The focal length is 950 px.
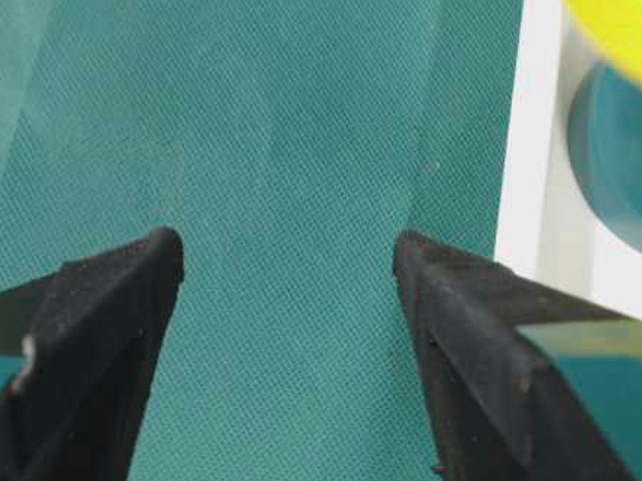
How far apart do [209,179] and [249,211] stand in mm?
14

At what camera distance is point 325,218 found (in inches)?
10.34

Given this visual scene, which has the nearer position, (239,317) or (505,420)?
(505,420)

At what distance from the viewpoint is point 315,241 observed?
0.26 m

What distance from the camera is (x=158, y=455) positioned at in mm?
243

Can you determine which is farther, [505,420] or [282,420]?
[282,420]

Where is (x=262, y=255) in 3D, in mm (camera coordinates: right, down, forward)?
(-16, 4, 258)

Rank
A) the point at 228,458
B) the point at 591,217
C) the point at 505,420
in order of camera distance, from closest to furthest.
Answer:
the point at 505,420 < the point at 228,458 < the point at 591,217

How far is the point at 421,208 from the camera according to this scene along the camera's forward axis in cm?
26.7

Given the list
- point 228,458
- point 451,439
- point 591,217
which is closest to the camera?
point 451,439

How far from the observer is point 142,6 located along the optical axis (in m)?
0.27

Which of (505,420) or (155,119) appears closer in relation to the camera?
(505,420)

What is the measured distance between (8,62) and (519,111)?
139 mm

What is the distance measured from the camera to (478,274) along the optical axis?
4.90 inches

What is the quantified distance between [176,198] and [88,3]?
0.06 metres

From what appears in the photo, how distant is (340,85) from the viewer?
0.891ft

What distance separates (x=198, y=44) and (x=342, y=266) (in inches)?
2.97

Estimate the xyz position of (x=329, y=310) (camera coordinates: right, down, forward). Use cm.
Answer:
(0.2, 1.9, 25.7)

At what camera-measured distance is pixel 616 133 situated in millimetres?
253

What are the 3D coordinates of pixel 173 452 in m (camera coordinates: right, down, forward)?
(-0.038, 0.054, 0.244)

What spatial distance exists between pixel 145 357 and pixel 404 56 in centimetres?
16.5

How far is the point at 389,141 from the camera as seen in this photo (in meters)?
0.27
